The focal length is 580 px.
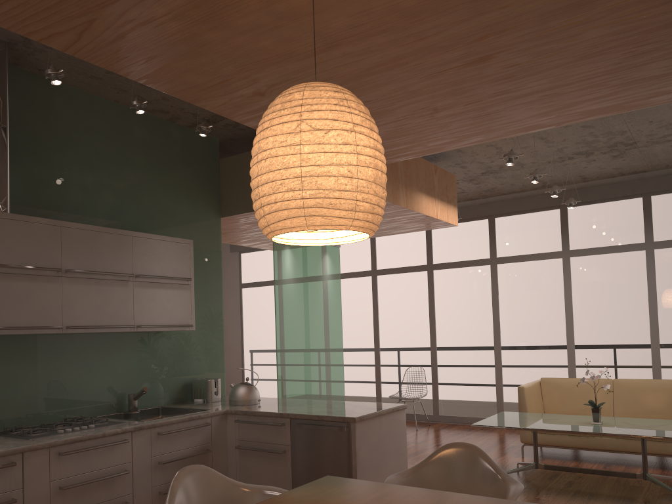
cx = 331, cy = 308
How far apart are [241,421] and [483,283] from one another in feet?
17.5

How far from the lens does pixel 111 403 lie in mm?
4517

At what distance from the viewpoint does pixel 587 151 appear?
21.3ft

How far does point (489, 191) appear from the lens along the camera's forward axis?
8.27 m

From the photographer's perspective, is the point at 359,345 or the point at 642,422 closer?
the point at 642,422

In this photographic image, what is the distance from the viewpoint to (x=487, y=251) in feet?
28.4

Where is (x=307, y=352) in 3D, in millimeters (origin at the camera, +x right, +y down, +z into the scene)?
(-283, 516, 6720)

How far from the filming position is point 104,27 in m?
2.45

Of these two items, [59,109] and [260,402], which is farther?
[260,402]

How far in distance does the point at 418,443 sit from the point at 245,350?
4.84 meters

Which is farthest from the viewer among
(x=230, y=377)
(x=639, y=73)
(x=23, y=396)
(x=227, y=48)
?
(x=230, y=377)

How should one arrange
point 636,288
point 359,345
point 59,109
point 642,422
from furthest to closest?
point 359,345 → point 636,288 → point 642,422 → point 59,109

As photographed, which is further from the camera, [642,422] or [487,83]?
[642,422]

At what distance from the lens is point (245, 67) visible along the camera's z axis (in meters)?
2.86

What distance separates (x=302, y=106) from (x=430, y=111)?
2.14 meters

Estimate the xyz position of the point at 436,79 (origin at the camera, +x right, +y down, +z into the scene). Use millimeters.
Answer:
(555, -1211, 3061)

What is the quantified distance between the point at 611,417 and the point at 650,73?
11.6 feet

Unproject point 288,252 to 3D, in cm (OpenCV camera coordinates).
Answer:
(-49, -63, 652)

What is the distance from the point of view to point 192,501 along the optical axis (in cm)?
269

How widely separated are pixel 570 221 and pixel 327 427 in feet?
18.3

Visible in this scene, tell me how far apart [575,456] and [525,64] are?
4872 mm

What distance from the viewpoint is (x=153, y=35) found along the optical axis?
2.52m

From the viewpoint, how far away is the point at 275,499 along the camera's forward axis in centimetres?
234
